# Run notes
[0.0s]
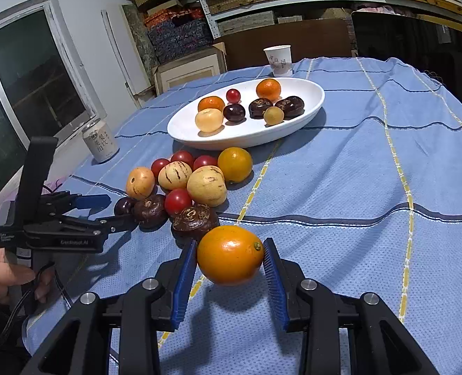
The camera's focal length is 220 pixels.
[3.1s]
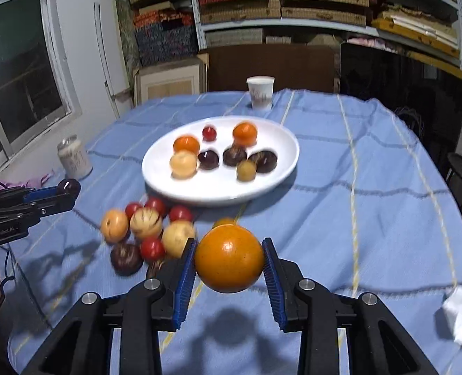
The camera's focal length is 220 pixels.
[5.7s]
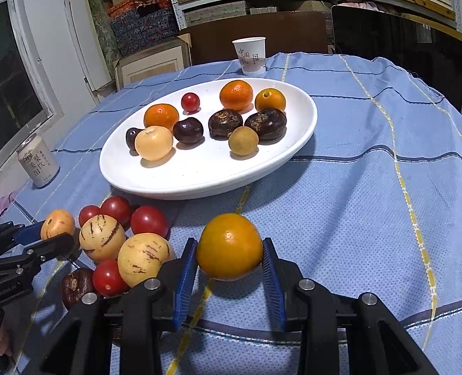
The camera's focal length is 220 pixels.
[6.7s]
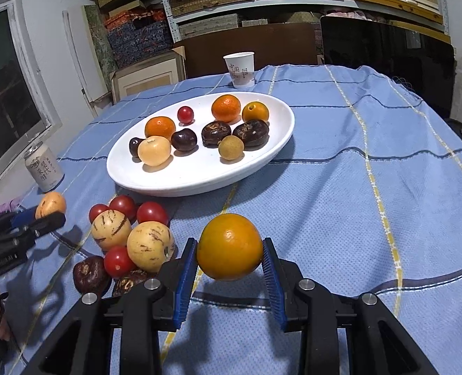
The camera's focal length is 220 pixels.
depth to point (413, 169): 183 mm
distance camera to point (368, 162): 212 mm
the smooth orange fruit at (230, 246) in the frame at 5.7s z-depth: 103 mm
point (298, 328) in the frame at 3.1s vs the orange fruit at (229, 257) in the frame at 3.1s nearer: point (298, 328) in the frame at 3.1s
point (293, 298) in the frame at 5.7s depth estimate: 69 mm
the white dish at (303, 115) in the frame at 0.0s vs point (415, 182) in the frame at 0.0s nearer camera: point (415, 182) in the frame at 0.0s
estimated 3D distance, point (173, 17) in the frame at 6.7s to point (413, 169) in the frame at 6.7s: 1515 mm
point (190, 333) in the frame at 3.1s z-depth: 163 mm
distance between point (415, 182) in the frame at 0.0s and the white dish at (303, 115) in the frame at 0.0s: 145 mm
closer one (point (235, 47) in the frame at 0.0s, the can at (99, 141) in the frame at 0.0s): the can at (99, 141) in the frame at 0.0s
